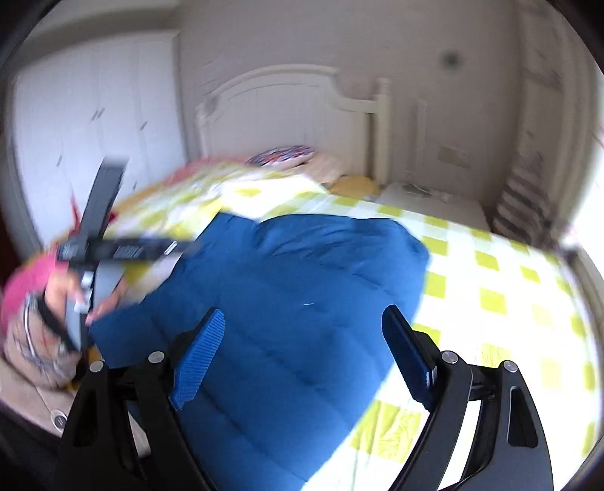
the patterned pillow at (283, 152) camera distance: 41.9 in.
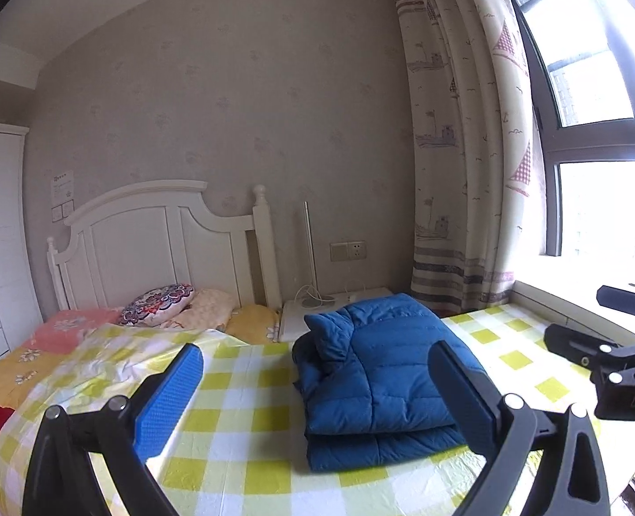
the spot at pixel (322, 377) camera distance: 13.1 in.
